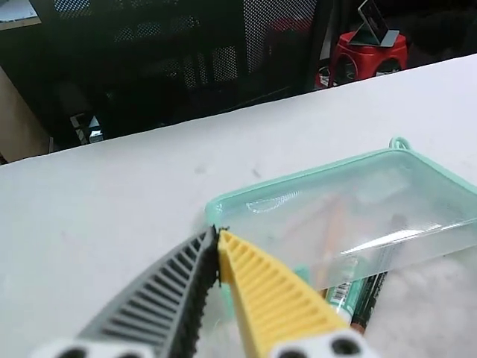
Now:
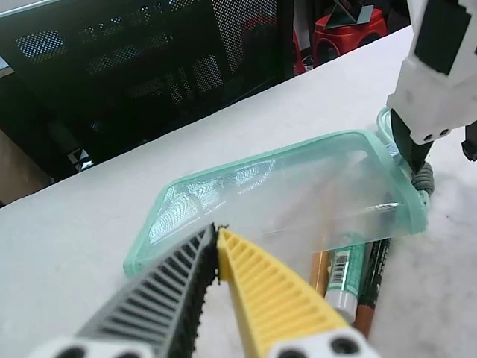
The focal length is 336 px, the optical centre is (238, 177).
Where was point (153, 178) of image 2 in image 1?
[168, 162]
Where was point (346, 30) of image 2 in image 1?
[368, 50]
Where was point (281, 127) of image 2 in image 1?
[299, 138]
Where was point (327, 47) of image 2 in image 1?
[345, 62]
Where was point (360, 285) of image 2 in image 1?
[356, 305]
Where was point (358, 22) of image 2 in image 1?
[381, 44]
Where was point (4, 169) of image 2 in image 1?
[9, 120]
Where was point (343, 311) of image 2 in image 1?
hidden
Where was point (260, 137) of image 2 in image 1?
[278, 143]
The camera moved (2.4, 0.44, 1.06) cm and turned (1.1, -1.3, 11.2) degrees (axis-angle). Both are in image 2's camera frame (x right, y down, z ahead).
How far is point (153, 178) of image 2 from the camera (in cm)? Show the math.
Match in image 1: (168, 162)
Lens distortion: small
Without the rotation = (168, 162) rotated by (-1.1, 1.3, -11.2) degrees = (175, 182)
Parallax in x = 175 - 153 = 22 px
Pixels from centre = 175 - 238 = -63 px
Depth = (focal length * move right - pixels from centre * move ahead) / parallax = (336 * 2.4 - (-63) * 1.06) / 22 = (806.4 - (-66.78)) / 22 = 873.18 / 22 = 39.7 cm
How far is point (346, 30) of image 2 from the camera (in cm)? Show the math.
Match in image 1: (368, 50)
Lens distortion: small
Without the rotation = (368, 50) rotated by (-1.1, 1.3, -11.2) degrees = (349, 33)
Parallax in x = 349 - 346 = 3 px, too small to triangulate
Depth by eye ≈ 159.6 cm
